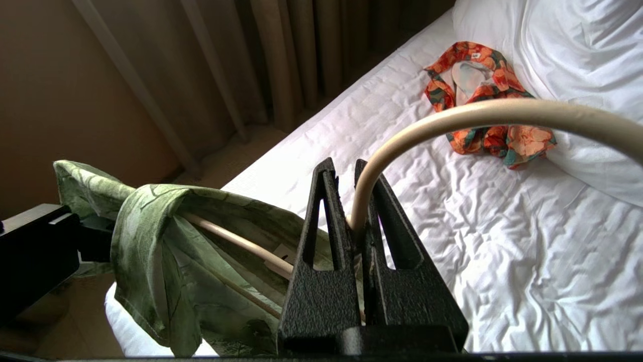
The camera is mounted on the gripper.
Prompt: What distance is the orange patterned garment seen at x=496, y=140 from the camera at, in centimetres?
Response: 82.9 cm

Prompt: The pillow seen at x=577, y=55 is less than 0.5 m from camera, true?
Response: nope

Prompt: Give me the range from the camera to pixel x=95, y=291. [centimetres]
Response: 149.5 cm

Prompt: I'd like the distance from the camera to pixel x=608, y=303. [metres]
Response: 0.652 m

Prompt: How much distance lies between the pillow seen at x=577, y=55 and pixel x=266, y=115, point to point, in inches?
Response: 62.5 in

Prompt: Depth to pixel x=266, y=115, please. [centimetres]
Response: 201.5 cm

